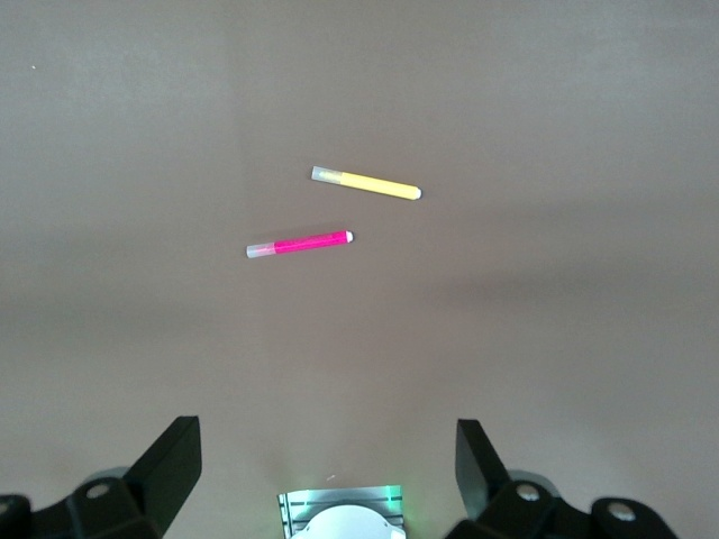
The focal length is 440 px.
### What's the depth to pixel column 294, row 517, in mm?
700

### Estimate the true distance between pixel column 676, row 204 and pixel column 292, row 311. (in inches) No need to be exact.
20

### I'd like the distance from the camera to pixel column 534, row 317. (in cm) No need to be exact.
59

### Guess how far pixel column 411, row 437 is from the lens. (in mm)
653

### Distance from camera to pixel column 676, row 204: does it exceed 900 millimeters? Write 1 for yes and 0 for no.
0

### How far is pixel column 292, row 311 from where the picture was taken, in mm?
582

